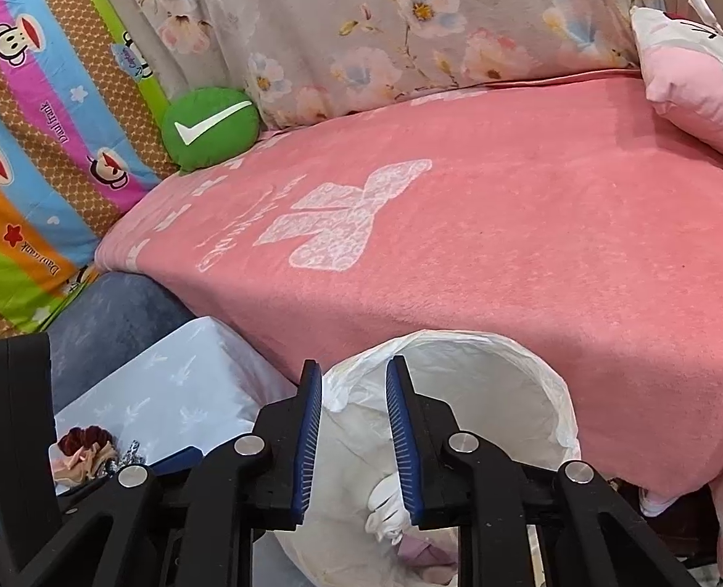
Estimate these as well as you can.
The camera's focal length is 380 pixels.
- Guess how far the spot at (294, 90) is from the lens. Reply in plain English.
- The camera sees the spot at (294, 90) at a depth of 41.4 inches.
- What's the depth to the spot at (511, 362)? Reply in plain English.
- The spot at (511, 362) appears at a camera distance of 12.3 inches.
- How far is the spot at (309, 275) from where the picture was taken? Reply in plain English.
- The spot at (309, 275) is at a depth of 18.3 inches.
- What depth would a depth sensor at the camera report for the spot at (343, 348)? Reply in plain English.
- The camera is separated from the spot at (343, 348) by 18.5 inches.
